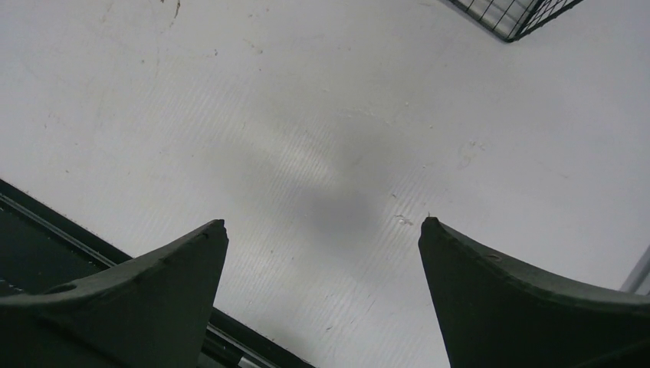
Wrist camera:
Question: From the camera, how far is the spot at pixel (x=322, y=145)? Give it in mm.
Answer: 309 mm

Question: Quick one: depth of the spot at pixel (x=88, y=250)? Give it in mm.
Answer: 331 mm

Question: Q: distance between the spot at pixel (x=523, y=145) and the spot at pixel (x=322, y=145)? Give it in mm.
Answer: 184 mm

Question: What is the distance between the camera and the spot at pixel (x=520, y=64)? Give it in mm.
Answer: 296 mm

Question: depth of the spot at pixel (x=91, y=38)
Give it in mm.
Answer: 318 mm

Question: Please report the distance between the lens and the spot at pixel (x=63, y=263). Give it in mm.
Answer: 332 mm

